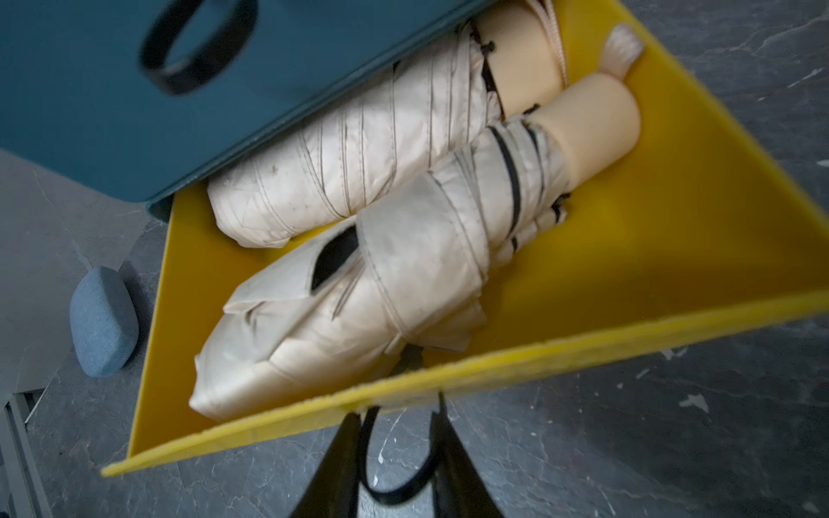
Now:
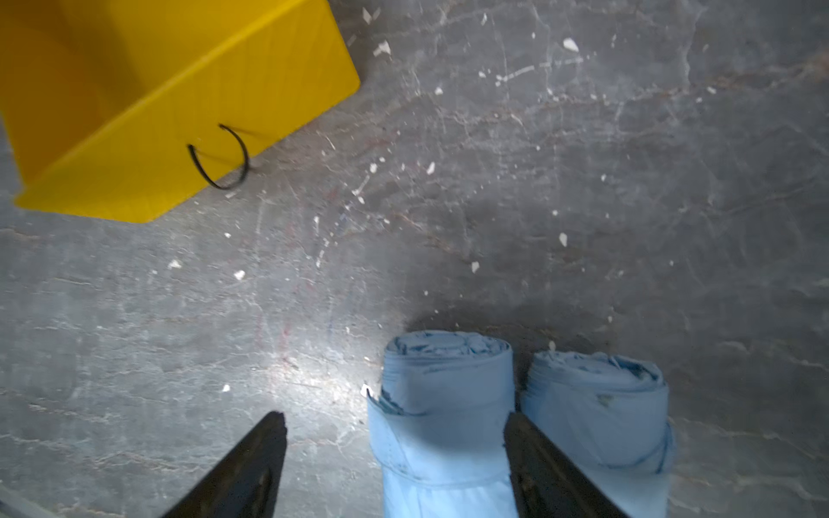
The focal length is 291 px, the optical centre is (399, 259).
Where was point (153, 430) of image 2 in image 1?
out of view
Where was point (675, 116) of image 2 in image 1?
out of view
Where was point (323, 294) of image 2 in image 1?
out of view
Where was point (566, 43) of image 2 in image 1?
out of view
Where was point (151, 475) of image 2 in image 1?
out of view
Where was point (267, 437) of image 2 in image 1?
on the gripper
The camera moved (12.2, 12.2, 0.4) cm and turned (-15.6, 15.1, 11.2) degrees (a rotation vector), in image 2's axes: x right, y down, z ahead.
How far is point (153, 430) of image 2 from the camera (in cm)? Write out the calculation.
Same point in image 1: out of view, so can't triangulate
Estimated depth ≈ 20.6 cm
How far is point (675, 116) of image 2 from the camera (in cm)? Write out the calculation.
Same point in image 1: out of view, so can't triangulate
Estimated depth ≈ 15.8 cm
